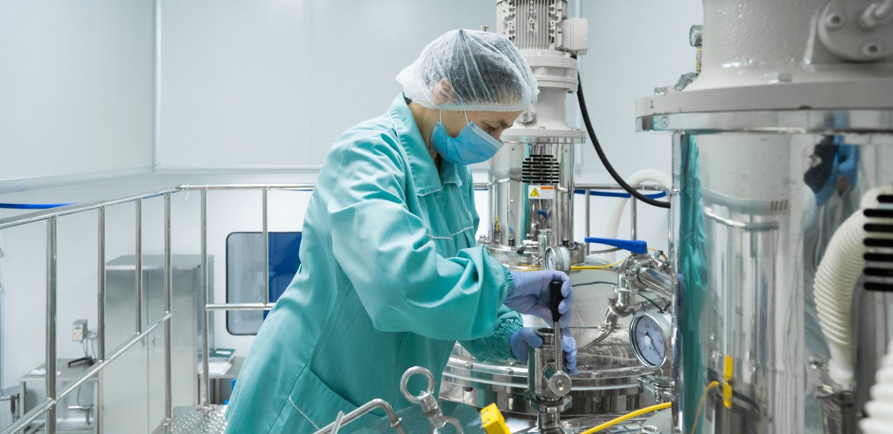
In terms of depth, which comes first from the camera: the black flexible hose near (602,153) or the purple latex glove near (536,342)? The purple latex glove.
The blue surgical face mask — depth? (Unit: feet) Roughly 5.1 feet.
